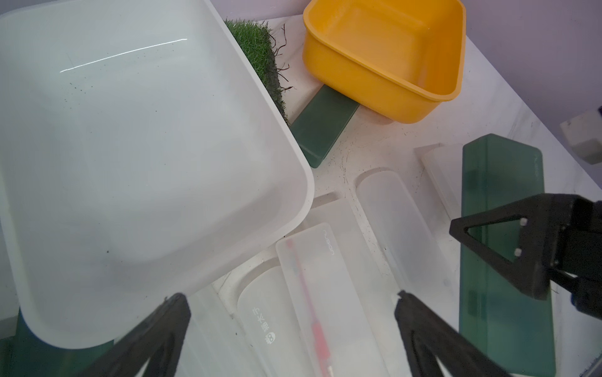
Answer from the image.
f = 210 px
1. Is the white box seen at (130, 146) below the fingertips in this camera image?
no
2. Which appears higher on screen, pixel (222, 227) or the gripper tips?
pixel (222, 227)
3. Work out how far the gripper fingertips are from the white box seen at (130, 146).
around 296 mm
